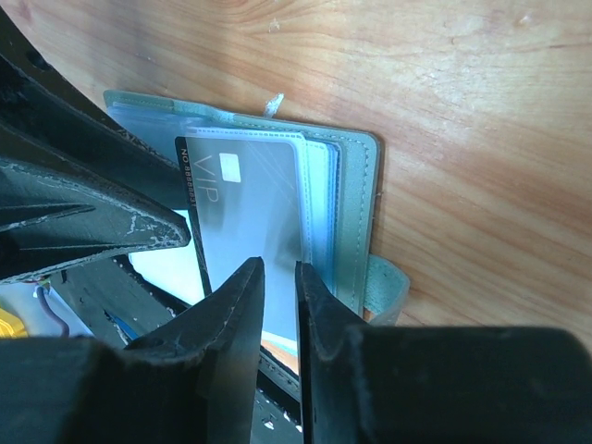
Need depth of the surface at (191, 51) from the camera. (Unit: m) about 0.160 metres
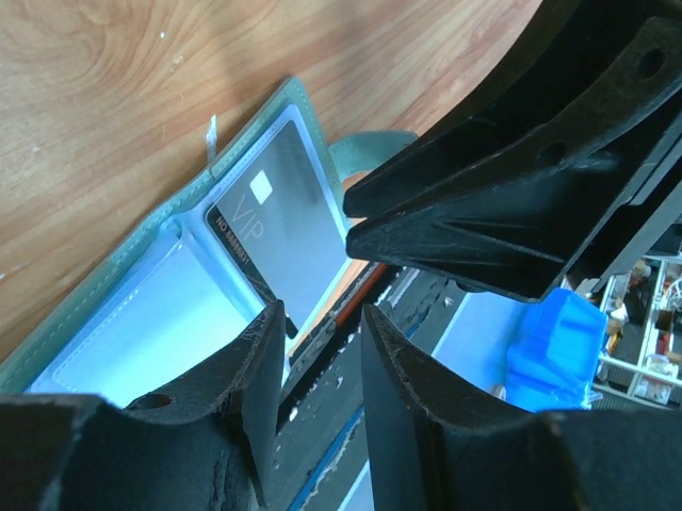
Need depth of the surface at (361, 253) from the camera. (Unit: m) about 0.181 metres
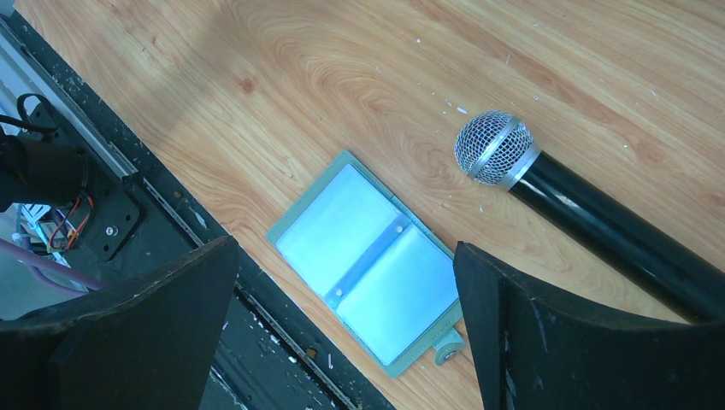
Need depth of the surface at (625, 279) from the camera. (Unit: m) about 0.248 metres
